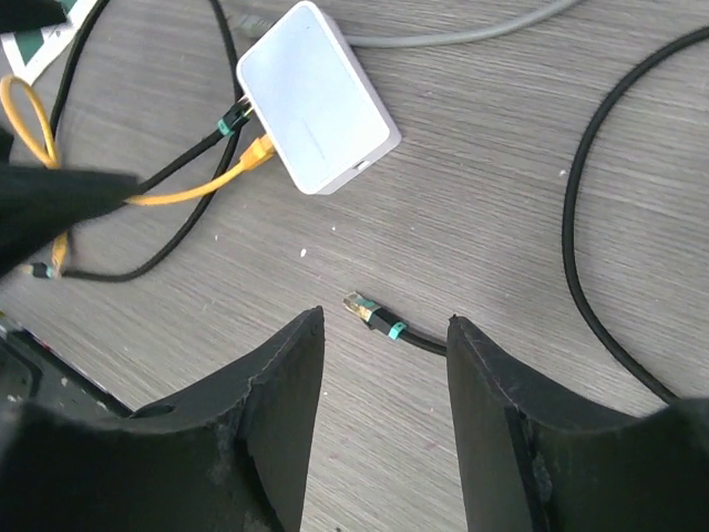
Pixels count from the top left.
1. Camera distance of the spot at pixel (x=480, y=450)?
~8.8 centimetres
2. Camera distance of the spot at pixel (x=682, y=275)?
~22.3 centimetres
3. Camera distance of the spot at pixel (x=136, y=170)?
~41.4 centimetres
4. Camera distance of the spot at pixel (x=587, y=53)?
~24.2 centimetres
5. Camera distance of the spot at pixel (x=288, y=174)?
~33.9 centimetres
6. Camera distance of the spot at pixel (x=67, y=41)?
~45.4 centimetres
